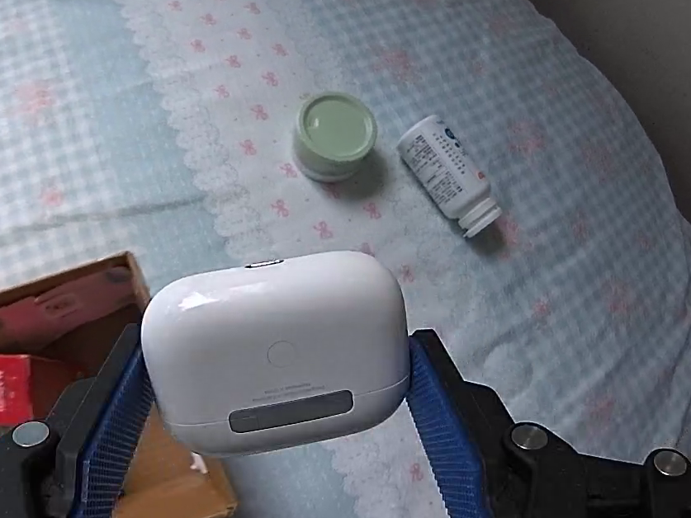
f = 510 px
Guess the length of the bottle at pixel (445, 171).
About 4.2 inches.
Guess how far the bottle at pixel (445, 171) is from the lens.
About 16.2 inches.
Of the cardboard box at pixel (68, 316) and the rounded white plastic case at pixel (280, 353), which sits deeper in the scene?
The cardboard box.
